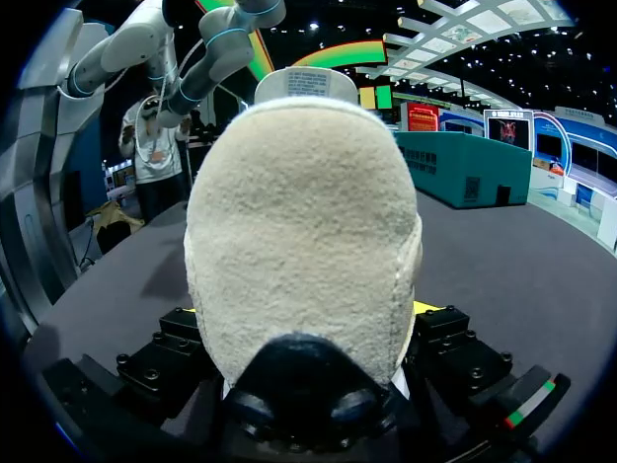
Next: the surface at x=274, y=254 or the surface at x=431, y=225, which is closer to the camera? The surface at x=274, y=254.
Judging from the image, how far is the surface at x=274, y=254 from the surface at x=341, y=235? 15mm.
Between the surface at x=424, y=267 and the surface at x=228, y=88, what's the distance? 6536mm.
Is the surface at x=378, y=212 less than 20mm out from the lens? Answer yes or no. No.
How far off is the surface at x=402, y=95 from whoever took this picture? 5467mm.
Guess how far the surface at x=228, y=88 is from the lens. 4649mm.
